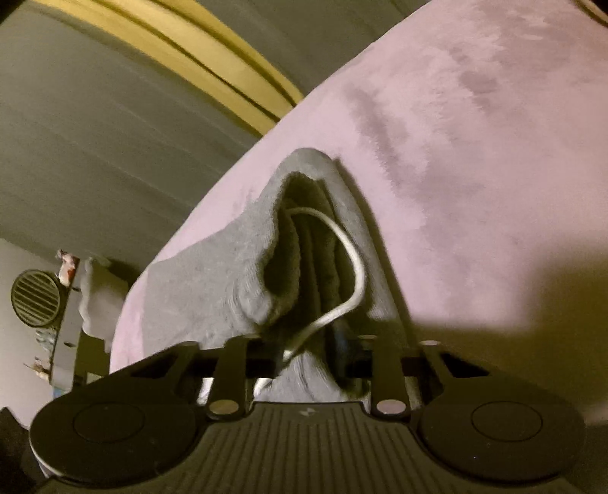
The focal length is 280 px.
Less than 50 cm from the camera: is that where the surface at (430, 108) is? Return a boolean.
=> True
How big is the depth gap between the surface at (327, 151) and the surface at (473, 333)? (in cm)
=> 16.9
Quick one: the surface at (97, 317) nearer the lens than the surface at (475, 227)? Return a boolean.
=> False
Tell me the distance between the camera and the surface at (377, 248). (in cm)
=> 22.2
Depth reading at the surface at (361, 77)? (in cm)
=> 32.5
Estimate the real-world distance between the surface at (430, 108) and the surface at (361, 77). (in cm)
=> 14.9
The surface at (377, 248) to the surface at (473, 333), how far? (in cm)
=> 10.2
